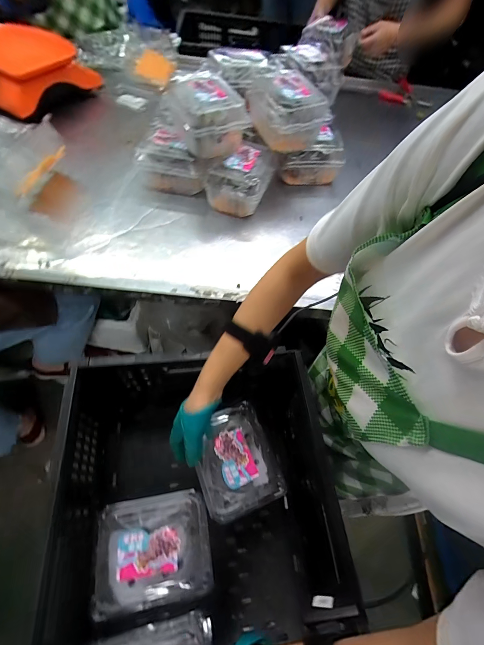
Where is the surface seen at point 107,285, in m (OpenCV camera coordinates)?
(-0.264, -0.072, 0.582)

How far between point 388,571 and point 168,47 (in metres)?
2.291

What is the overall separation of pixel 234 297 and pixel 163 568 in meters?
0.505

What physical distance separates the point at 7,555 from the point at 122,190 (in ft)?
4.803

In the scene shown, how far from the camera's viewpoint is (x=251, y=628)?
0.517 m

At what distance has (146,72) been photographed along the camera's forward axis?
1.134 m

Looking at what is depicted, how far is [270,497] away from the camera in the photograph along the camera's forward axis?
554mm

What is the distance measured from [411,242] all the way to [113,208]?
0.709 m

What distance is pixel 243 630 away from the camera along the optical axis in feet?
1.678

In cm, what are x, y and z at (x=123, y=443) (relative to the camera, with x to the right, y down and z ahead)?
(-26.3, 26.8, 65.7)

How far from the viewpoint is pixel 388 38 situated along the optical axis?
1.113 m

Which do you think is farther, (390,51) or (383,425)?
(390,51)

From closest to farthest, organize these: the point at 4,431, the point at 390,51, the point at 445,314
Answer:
1. the point at 445,314
2. the point at 4,431
3. the point at 390,51

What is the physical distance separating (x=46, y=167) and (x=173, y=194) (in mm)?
311

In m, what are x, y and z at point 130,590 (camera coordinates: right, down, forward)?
(-0.186, 0.448, 0.494)

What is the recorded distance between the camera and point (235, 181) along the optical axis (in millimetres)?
685

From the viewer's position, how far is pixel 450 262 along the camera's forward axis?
19.6 centimetres

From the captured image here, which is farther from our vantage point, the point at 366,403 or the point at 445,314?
the point at 366,403

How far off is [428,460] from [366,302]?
0.130 metres

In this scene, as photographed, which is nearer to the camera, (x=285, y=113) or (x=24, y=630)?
(x=285, y=113)

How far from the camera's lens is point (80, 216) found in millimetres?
718

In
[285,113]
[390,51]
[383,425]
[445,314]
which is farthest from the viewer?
[390,51]

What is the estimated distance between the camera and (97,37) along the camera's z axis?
1.272 m
